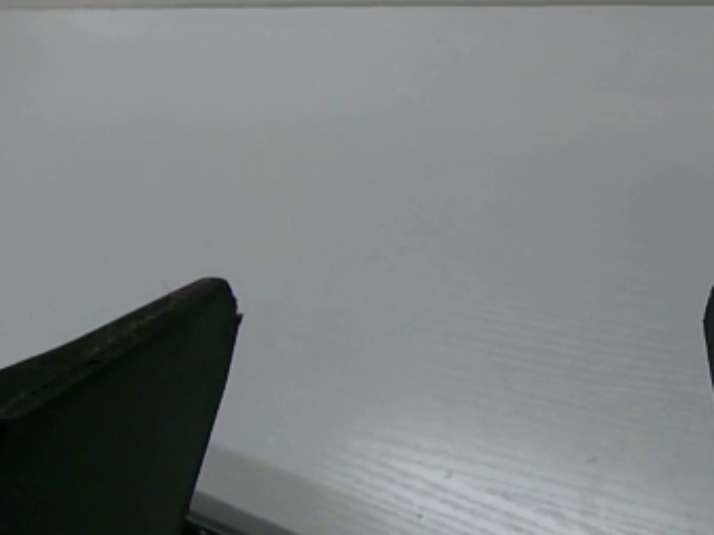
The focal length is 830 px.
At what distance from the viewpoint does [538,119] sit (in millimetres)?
440

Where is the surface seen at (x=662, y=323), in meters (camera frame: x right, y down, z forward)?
(0.141, 0.027, 0.371)

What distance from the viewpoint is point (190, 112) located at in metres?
0.60

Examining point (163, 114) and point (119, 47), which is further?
point (119, 47)

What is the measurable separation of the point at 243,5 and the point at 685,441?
1.404 ft

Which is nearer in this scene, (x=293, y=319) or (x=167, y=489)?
(x=167, y=489)

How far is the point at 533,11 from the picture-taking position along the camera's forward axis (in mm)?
462

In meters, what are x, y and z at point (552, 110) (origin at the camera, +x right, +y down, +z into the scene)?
(0.106, -0.085, 0.436)

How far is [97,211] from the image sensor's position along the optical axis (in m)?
0.62

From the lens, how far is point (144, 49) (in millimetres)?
653

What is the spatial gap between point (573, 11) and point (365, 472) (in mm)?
275

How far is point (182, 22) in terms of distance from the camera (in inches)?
25.16

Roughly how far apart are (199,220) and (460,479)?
0.834 feet

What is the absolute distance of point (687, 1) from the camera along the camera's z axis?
40.4 cm

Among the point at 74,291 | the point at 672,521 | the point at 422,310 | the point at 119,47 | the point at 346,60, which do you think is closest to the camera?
the point at 672,521

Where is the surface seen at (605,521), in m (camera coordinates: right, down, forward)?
(0.109, 0.112, 0.362)

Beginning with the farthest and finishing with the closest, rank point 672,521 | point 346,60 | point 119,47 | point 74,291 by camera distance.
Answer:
1. point 119,47
2. point 74,291
3. point 346,60
4. point 672,521

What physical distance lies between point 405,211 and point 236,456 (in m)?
0.16

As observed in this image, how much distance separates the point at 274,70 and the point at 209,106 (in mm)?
57

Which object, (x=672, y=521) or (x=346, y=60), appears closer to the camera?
(x=672, y=521)

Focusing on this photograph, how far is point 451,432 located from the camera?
41.6 centimetres

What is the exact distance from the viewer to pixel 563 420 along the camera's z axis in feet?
1.26

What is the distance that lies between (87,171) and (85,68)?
0.10 m
